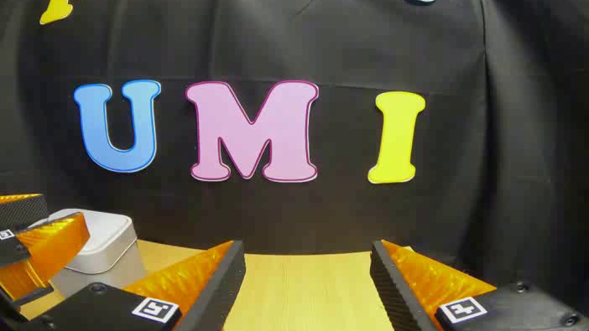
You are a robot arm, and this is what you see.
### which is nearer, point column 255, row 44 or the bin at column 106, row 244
The bin at column 106, row 244, it seems.

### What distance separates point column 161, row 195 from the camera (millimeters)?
About 815mm.

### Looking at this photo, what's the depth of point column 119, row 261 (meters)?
I'd estimate 0.401m.

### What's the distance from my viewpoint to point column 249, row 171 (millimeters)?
Depth: 804mm.

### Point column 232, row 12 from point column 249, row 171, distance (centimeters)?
About 55.2cm, straight-line.

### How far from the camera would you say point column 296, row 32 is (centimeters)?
Estimated at 70.1cm.

